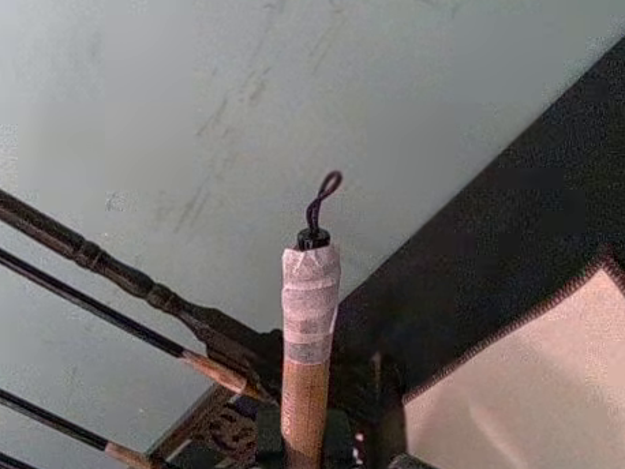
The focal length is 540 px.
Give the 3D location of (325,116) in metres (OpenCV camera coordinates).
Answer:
(0.009, -0.084, 0.388)

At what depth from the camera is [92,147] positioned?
418 millimetres

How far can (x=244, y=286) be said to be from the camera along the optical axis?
0.493 metres

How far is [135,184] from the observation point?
17.16 inches

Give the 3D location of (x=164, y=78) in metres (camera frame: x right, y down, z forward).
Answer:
(-0.105, -0.111, 0.379)

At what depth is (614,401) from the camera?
212mm

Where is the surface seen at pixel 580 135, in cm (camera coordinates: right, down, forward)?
(15.4, -5.7, 32.2)

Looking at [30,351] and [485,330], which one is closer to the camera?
[485,330]

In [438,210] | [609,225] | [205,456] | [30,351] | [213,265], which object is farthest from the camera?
[30,351]

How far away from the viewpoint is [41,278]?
251 mm

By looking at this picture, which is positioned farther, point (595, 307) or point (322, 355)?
point (595, 307)

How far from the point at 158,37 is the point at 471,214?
0.244m

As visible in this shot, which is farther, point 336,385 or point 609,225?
point 336,385

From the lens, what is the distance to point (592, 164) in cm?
30.0

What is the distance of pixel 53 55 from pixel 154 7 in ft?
0.285

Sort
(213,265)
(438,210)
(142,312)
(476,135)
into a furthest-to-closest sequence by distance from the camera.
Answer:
(142,312), (213,265), (438,210), (476,135)

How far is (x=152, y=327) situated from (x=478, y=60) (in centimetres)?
38.7

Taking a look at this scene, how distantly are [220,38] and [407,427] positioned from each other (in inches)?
10.77

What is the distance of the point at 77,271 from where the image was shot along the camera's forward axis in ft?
1.649

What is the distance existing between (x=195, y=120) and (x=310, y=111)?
0.086m

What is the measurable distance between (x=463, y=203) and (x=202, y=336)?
0.715 feet

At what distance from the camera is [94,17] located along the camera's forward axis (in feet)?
1.172

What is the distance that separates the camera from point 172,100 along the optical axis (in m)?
0.389
